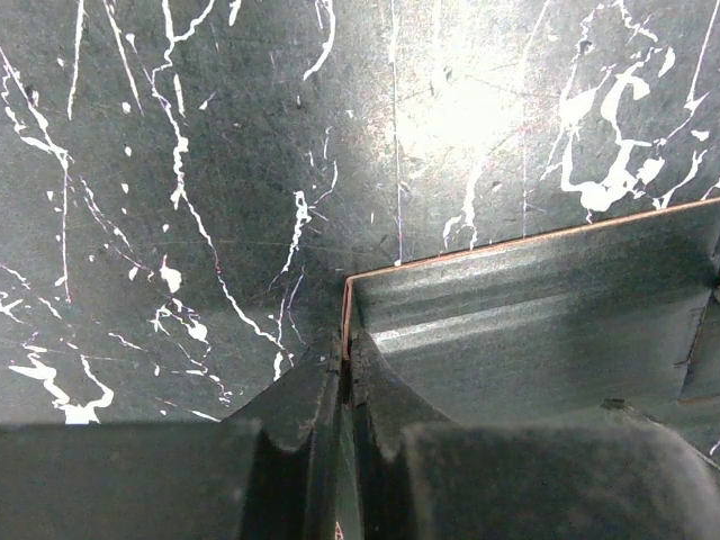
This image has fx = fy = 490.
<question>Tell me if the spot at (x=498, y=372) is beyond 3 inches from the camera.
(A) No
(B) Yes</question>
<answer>(B) Yes</answer>
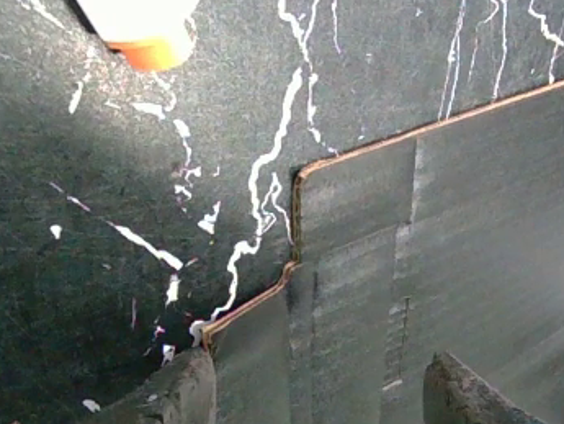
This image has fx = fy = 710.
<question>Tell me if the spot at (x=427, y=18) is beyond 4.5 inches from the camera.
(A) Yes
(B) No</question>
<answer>(A) Yes</answer>
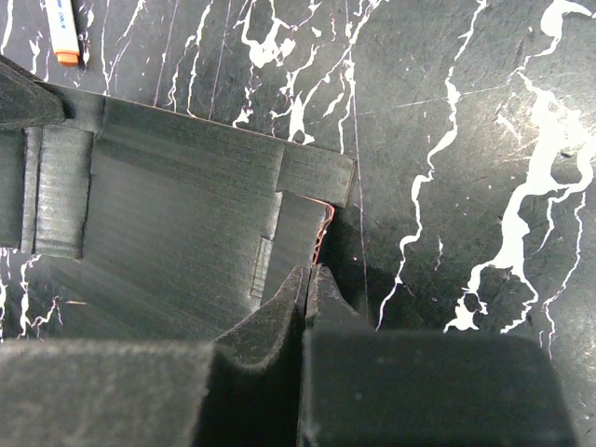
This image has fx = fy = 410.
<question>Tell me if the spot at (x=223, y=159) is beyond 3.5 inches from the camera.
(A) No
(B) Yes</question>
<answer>(B) Yes</answer>
